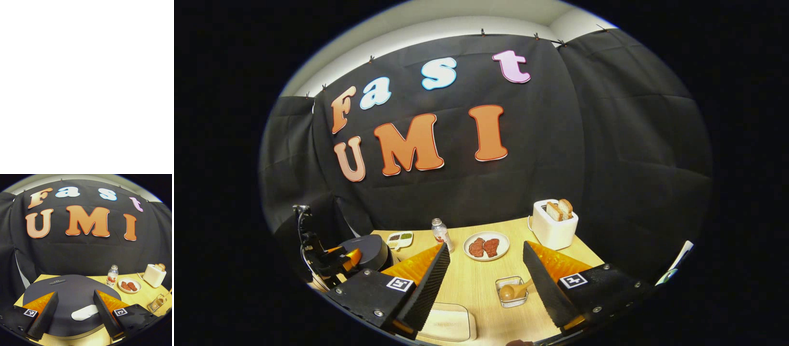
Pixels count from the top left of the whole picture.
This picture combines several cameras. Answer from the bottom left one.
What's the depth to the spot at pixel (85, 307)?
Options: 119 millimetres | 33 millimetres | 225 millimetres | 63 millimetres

119 millimetres

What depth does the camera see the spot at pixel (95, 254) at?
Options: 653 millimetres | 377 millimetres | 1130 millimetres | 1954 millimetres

653 millimetres

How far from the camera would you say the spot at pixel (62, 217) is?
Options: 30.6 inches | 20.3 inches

20.3 inches

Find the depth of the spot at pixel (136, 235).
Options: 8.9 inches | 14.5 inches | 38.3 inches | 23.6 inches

23.6 inches

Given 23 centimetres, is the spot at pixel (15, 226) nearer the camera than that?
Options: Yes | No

No

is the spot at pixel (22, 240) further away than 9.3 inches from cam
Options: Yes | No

Yes

